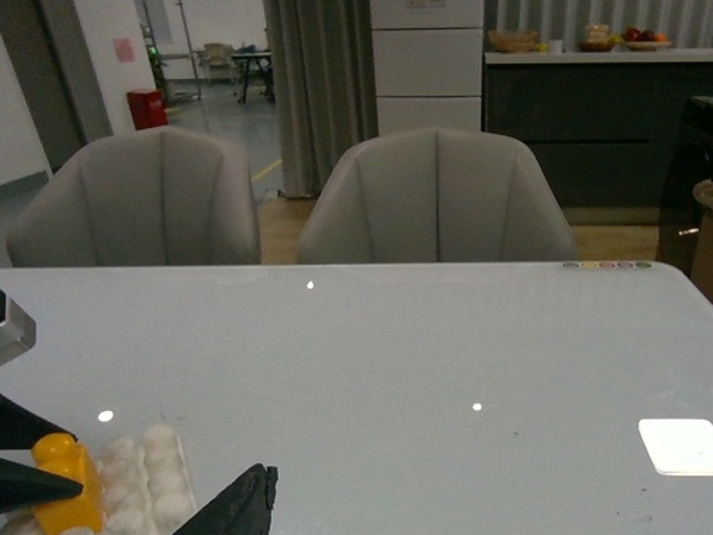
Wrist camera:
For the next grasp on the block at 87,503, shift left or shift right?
left
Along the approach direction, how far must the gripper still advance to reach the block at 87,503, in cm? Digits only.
20.7
